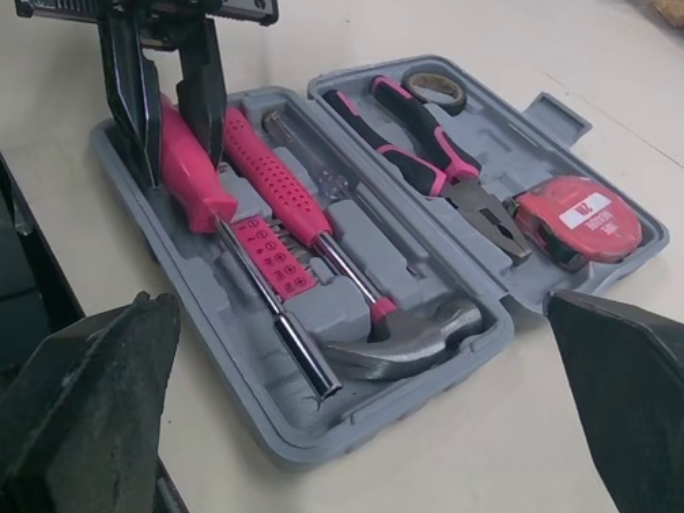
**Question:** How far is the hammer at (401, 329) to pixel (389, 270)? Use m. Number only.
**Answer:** 0.035

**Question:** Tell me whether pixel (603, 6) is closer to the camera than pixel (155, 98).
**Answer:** no

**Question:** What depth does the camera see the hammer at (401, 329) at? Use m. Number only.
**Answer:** 0.222

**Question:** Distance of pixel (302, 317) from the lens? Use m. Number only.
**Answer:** 0.218

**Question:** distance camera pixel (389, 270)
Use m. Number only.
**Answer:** 0.247

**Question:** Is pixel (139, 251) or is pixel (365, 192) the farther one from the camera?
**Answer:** pixel (365, 192)

